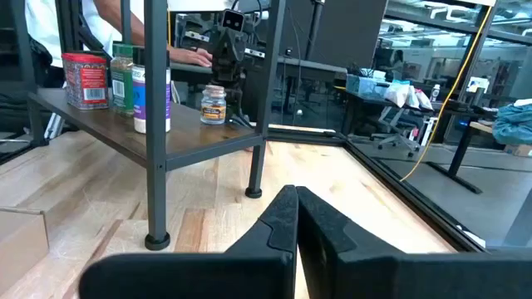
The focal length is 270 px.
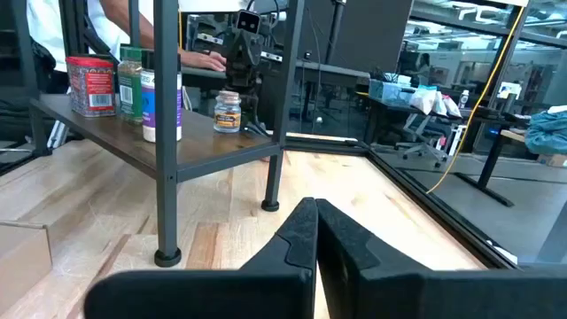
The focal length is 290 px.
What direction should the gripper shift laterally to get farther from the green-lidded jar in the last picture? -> right
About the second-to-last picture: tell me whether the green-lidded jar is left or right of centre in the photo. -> left
